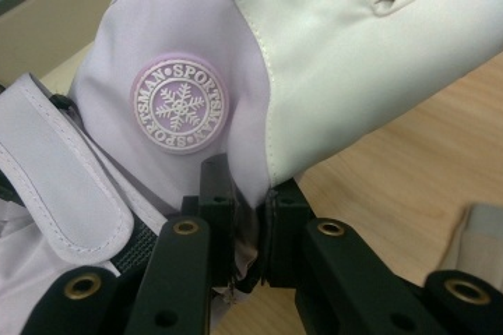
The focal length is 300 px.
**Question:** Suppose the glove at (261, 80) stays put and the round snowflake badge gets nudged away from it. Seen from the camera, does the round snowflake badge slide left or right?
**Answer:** Left.

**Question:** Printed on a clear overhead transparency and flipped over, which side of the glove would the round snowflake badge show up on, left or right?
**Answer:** Right.

